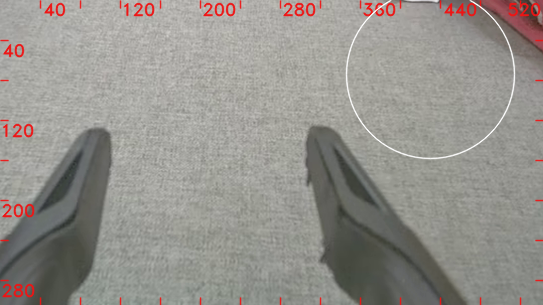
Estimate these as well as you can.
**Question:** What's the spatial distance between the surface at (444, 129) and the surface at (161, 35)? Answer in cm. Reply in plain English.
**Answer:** Around 12.6 cm.

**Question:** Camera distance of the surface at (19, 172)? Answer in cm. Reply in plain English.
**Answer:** Depth: 15.8 cm.

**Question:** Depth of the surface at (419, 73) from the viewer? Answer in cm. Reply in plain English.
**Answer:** Close to 22.1 cm.

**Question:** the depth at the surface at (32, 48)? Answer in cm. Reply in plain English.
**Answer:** 20.1 cm from the camera.

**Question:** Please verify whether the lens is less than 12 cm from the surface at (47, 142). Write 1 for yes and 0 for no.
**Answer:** 0

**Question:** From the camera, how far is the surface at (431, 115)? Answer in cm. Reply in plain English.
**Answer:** The depth is 20.3 cm.

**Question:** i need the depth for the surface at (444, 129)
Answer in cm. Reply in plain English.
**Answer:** Roughly 19.9 cm.

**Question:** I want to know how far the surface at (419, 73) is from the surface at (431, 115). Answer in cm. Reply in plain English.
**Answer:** Around 2.7 cm, point to point.

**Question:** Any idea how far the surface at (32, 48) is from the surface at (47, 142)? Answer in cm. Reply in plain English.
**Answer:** Around 6.0 cm, point to point.

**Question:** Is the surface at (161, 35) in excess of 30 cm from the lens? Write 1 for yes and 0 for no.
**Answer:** 0

